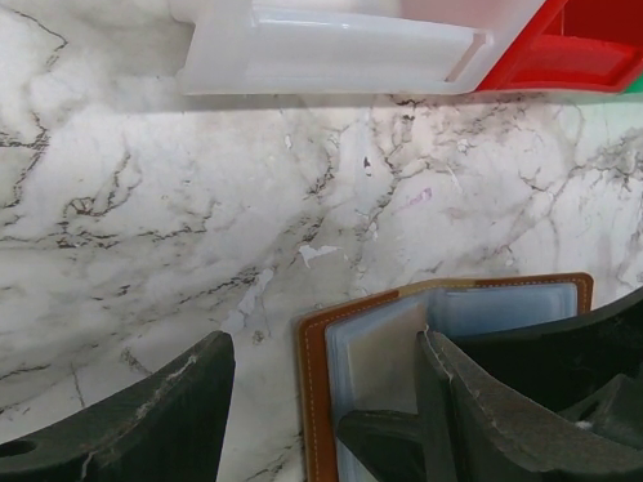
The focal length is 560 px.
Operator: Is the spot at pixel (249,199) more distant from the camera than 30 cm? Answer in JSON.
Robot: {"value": false}
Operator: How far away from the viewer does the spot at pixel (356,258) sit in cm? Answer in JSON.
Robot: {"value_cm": 23.8}
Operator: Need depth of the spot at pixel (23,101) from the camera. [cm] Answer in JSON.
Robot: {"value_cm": 16.3}
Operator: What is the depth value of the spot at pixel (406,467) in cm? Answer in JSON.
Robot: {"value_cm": 19.8}
